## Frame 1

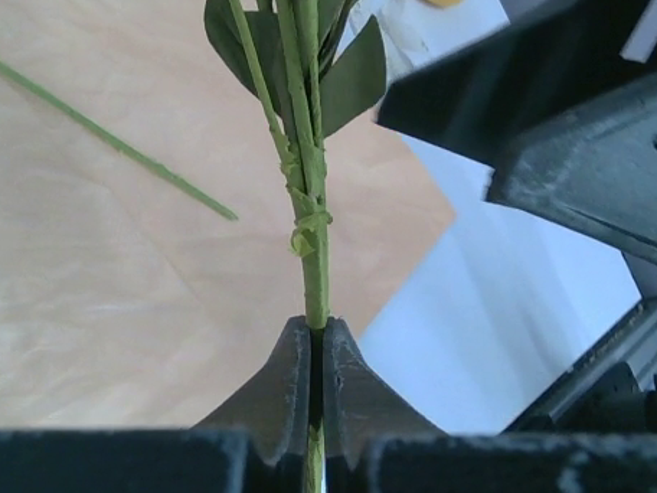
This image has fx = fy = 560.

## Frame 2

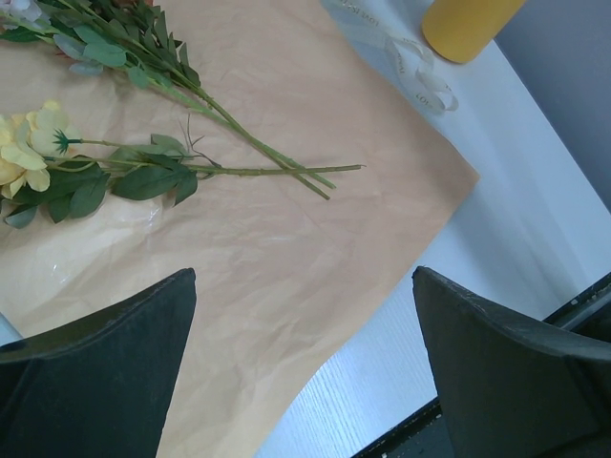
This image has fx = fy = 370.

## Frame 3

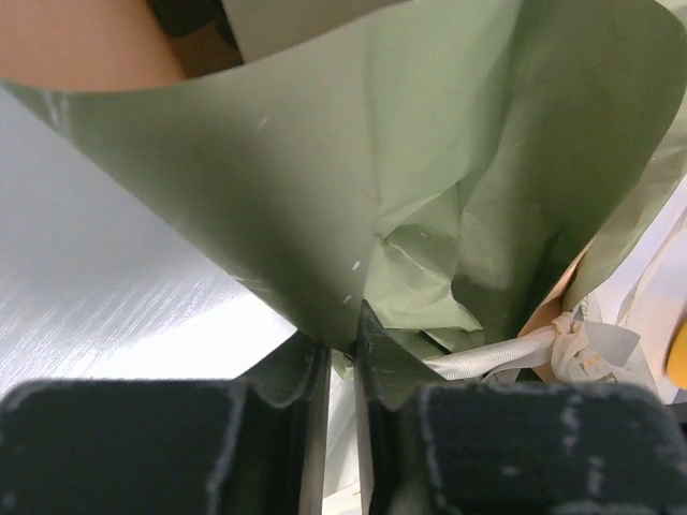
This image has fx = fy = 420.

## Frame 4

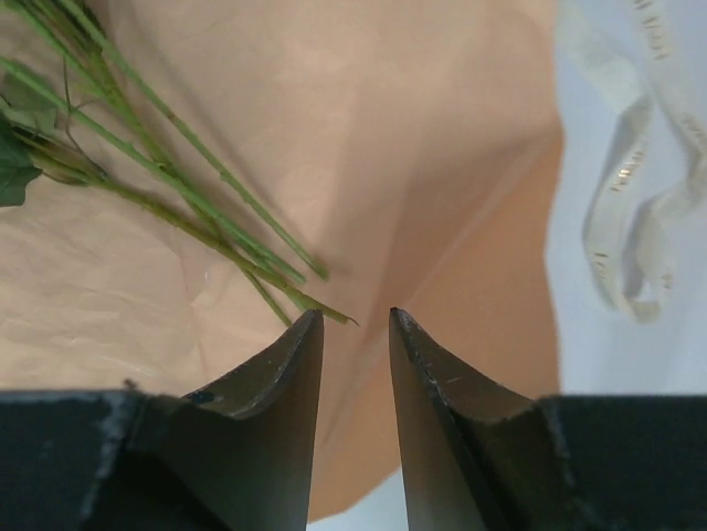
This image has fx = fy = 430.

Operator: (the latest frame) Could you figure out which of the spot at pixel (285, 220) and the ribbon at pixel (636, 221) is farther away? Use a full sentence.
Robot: Comparing how far the spot at pixel (285, 220) and the ribbon at pixel (636, 221) are from the camera, the farther is the ribbon at pixel (636, 221).
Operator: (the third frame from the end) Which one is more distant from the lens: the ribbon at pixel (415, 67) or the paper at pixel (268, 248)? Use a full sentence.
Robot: From the camera's viewpoint, the farther of the ribbon at pixel (415, 67) and the paper at pixel (268, 248) is the ribbon.
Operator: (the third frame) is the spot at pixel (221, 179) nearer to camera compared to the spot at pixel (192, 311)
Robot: Yep.
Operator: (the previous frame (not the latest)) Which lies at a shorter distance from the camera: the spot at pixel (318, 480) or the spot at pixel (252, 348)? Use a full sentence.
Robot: Of the two, the spot at pixel (318, 480) and the spot at pixel (252, 348), the one nearest the camera is the spot at pixel (318, 480).
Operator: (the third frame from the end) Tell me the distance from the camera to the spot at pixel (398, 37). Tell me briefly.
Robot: The spot at pixel (398, 37) is at a depth of 0.624m.
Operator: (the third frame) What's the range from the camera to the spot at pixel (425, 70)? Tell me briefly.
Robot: The spot at pixel (425, 70) is at a depth of 0.139m.
